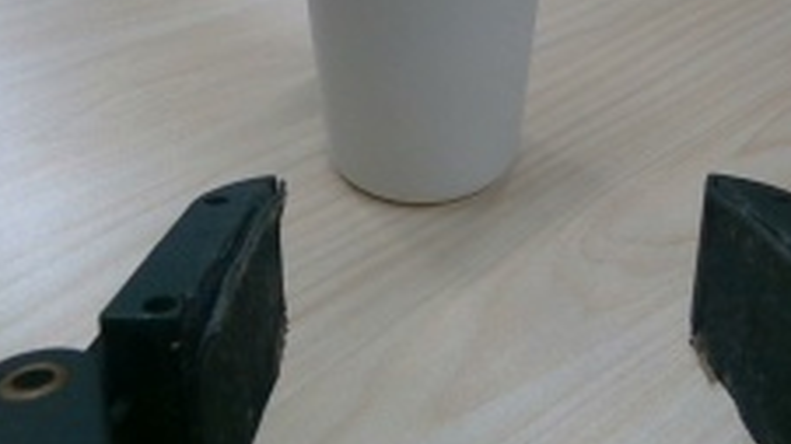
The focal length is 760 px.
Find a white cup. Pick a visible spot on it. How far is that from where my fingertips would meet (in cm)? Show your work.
Where the fingertips would meet: pixel (494, 226), depth ~ 11.4 cm
White cup: pixel (421, 15), depth ~ 20.5 cm
Forward = object depth - fingertip depth = 20.5 - 11.4 = 9.1 cm
Right of the fingertips ~ -1.2 cm
Down from the fingertips ~ -5.1 cm
Distance = sqrt(forward**2 + right**2 + down**2) = sqrt(9.1**2 + (-1.2)**2 + (-5.1)**2) = 10.5 cm
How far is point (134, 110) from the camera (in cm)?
30.2
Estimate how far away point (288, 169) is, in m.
0.273
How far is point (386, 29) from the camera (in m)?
0.210
